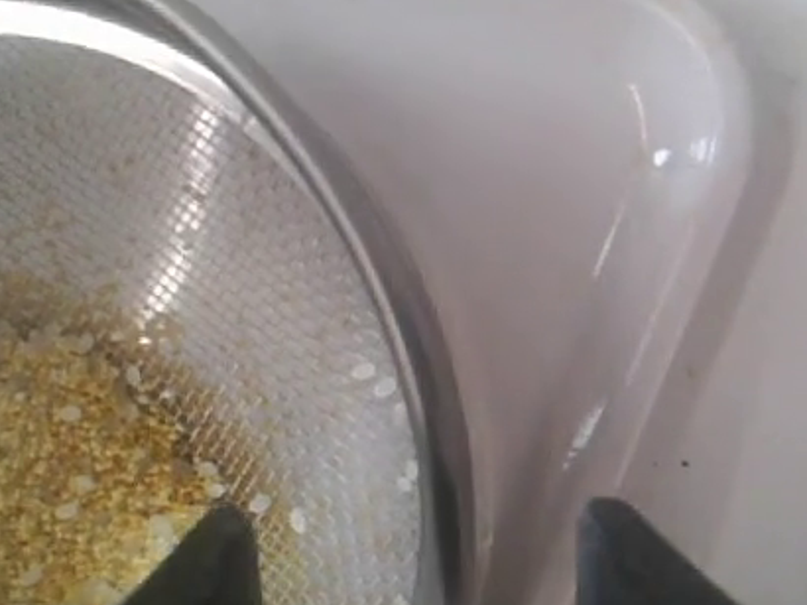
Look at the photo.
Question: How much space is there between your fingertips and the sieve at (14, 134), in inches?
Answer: 5.1 in

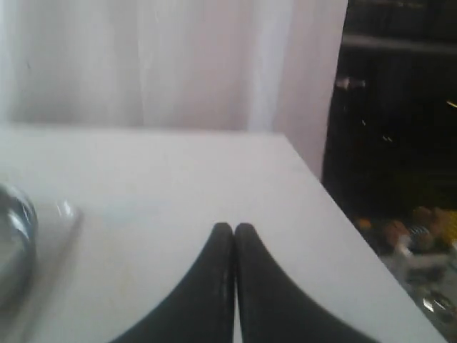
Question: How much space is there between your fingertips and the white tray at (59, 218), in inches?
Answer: 15.9 in

